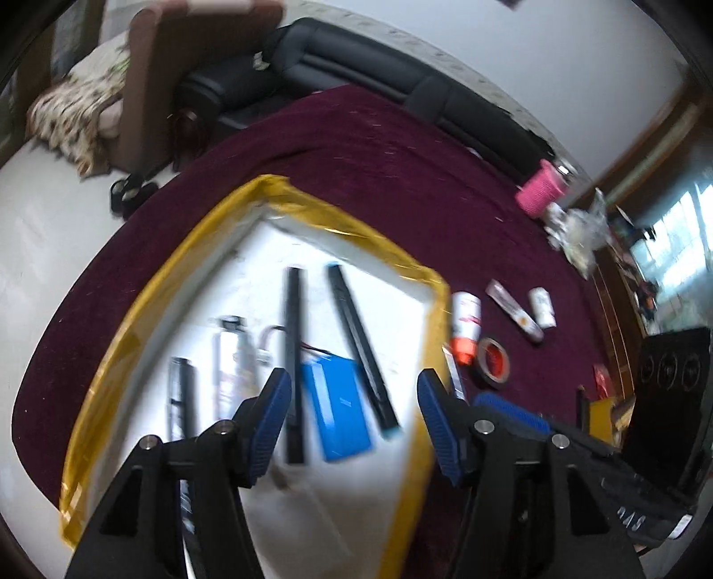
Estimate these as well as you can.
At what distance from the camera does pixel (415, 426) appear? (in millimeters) Approximately 175 millimeters.
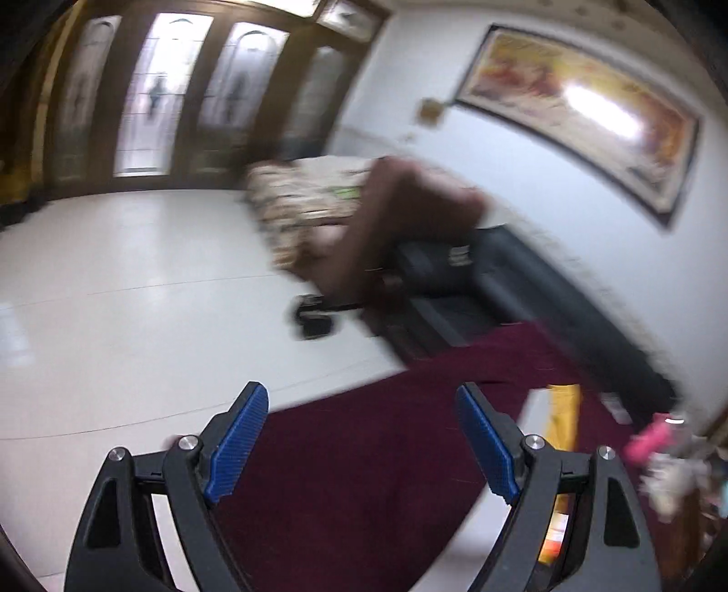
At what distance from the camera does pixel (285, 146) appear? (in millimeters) Approximately 2496 millimeters.
